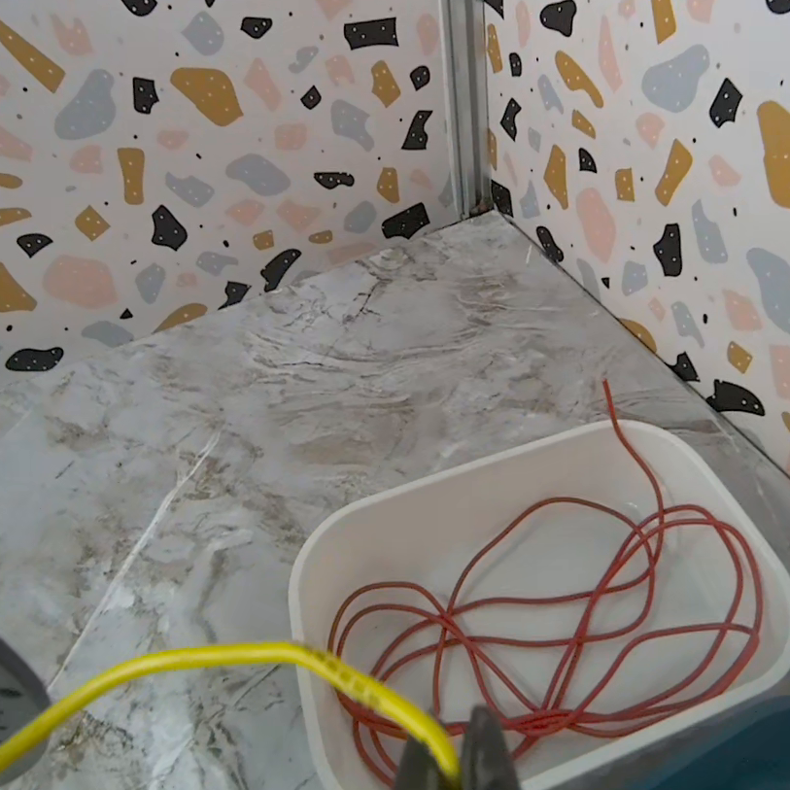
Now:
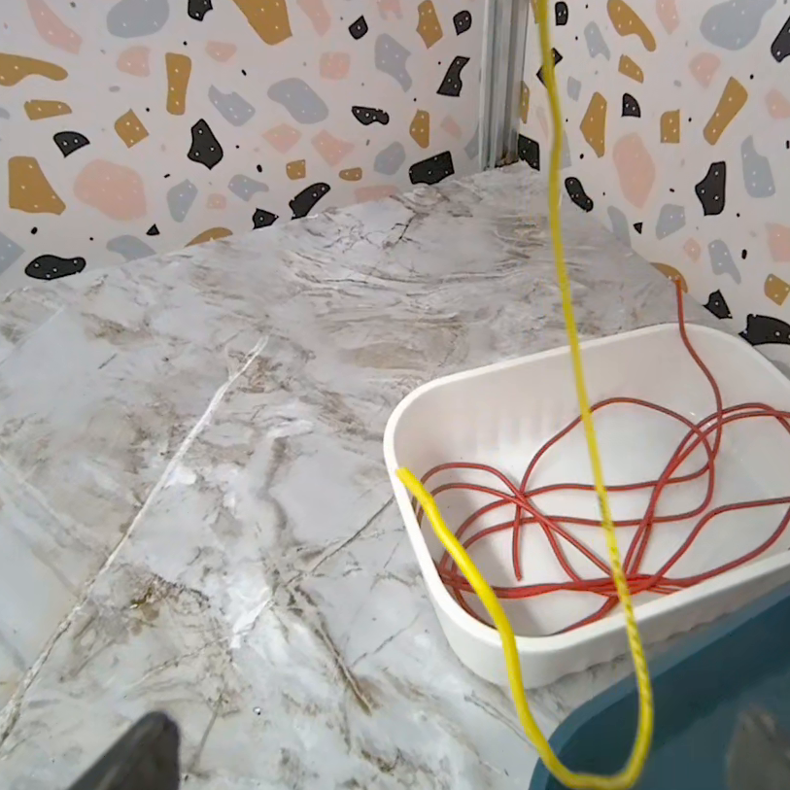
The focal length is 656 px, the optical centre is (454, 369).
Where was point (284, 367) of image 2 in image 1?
[231, 469]
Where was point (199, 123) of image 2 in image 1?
[159, 209]
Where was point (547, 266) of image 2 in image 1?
[507, 334]
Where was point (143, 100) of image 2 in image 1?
[100, 195]
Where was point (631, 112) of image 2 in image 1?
[587, 166]
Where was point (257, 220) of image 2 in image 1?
[230, 292]
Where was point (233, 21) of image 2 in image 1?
[181, 109]
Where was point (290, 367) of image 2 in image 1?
[237, 468]
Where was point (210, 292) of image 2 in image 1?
[169, 386]
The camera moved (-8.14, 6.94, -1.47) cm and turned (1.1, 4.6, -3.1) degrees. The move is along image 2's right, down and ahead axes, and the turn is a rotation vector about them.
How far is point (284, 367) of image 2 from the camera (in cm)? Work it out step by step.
In image 1: (231, 469)
Lens distortion: small
Corrected for the turn = (231, 469) rotated by (-1.1, -4.6, 3.1) degrees = (164, 471)
Disparity in x = 164 - 284 = -120 px
Pixels from centre = 164 - 454 = -290 px
Depth = (focal length * move right - pixels from centre * move ahead) / disparity = (656 * (-8.14) - (-290) * (-1.47)) / (-120) = (-5339.84 - 426.3) / (-120) = -5766.14 / (-120) = 48.1 cm
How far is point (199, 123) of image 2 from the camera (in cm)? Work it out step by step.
In image 1: (159, 209)
Lens distortion: small, but non-square pixels can throw off triangulation
Estimated depth ≈ 61.6 cm
